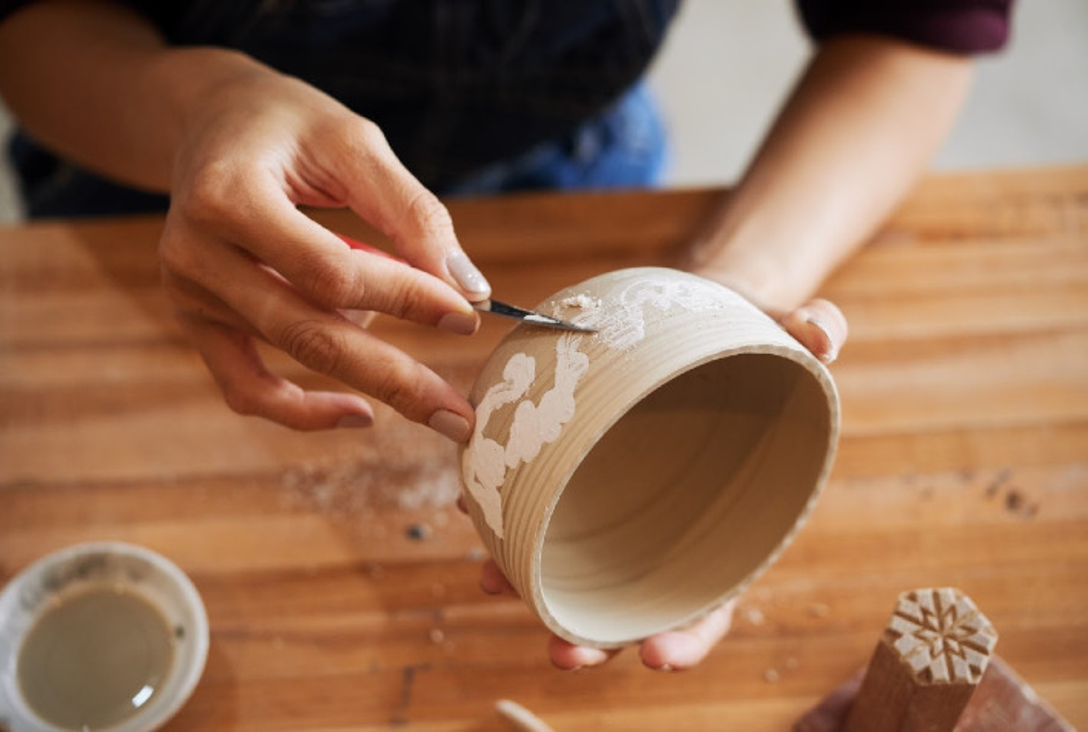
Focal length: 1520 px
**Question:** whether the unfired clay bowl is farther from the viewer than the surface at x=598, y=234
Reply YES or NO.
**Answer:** NO

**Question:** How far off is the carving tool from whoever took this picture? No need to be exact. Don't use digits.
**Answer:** Four hundred fifty-six millimetres

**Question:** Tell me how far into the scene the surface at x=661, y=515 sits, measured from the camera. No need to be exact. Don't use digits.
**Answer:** Five hundred eleven millimetres

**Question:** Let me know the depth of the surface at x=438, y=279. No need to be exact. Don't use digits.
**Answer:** Four hundred fifty-two millimetres

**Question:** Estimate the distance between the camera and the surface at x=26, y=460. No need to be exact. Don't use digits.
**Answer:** Five hundred sixty-six millimetres

